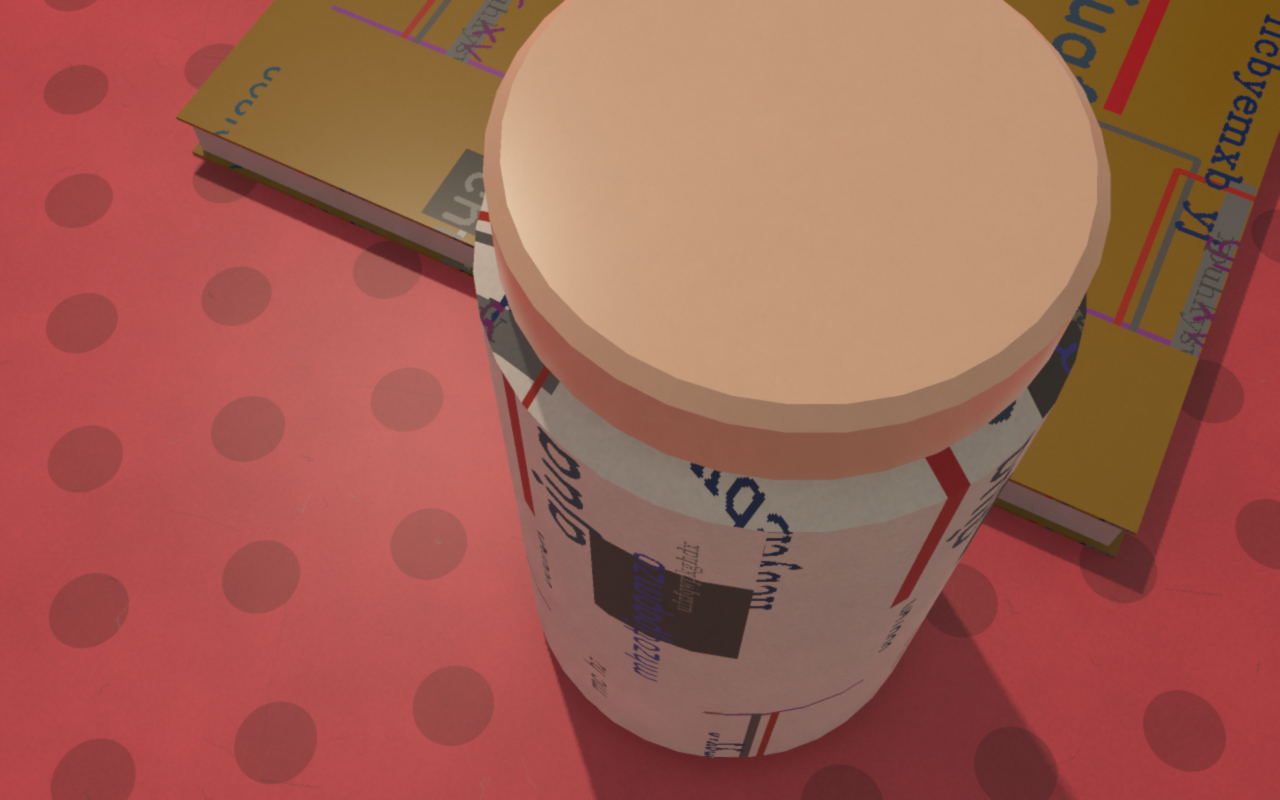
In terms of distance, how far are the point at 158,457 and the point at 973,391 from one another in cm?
19.0

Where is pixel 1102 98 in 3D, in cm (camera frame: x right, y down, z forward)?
(10.2, -6.7, 29.6)

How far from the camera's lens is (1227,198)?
28.3 centimetres

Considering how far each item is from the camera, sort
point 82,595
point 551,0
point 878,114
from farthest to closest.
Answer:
point 551,0
point 82,595
point 878,114

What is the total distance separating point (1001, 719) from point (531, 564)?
95 millimetres

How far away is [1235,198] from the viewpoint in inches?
11.16

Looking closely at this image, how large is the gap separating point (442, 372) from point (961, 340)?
165 mm

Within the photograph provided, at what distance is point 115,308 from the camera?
28.5 cm

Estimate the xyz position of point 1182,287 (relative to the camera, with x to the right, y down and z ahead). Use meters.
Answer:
(0.111, -0.023, 0.273)

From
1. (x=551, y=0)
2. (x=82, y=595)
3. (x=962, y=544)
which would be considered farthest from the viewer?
(x=551, y=0)

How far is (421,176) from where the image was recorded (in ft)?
0.935

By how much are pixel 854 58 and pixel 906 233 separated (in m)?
0.023

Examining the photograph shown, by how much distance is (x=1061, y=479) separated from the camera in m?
0.253

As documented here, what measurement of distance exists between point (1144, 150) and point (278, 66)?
19.2 cm

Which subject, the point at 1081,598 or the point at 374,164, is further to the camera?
the point at 374,164

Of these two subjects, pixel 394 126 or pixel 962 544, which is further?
pixel 394 126

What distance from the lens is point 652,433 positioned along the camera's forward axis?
0.445 ft

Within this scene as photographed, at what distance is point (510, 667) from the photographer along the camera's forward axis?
249 mm

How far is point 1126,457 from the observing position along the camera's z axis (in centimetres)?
25.5

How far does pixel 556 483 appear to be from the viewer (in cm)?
15.8

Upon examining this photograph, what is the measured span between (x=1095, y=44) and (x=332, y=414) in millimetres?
189

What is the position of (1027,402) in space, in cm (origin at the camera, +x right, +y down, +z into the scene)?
(4.3, 0.0, 14.7)
